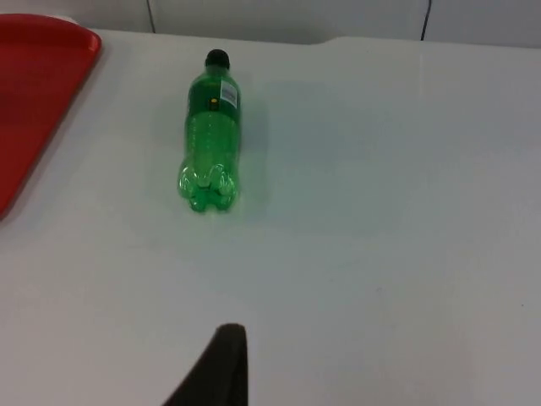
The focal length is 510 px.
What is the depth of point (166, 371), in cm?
42.6
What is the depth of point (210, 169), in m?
0.505
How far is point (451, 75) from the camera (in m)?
0.673
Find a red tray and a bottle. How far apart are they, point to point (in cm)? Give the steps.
Red tray: pixel (47, 52), depth ≈ 72.4 cm
Bottle: pixel (209, 173), depth ≈ 50.3 cm
Offset in the image plane ≈ 31.2 cm
Depth offset = 72.4 - 50.3 = 22.1 cm
Straight-line distance = √(offset in the image plane² + depth offset²) = √(31.2² + 22.1²) = 38.2 cm
